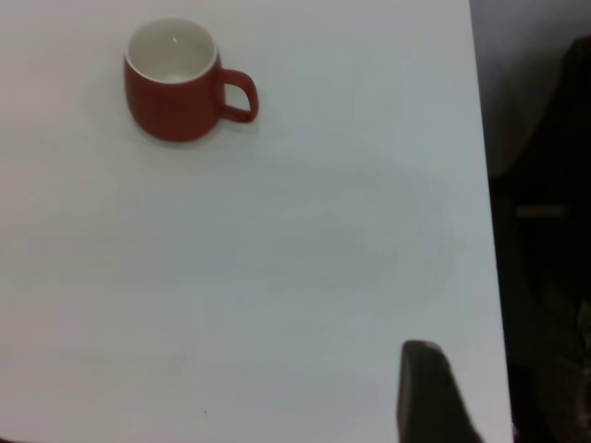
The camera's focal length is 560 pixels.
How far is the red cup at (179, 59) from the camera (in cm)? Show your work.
Physical size ≈ 10.8 cm
Edge pixels: (167, 18), (203, 134)
Size in pixels = √((203 − 167)² + (134 − 18)²) = 121 px
Depth = focal length × physical size / size in pixels = 560 × 10.8 / 121 = 50.0 cm
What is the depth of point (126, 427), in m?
0.427
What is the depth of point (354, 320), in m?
0.484
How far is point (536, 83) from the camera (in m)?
0.838
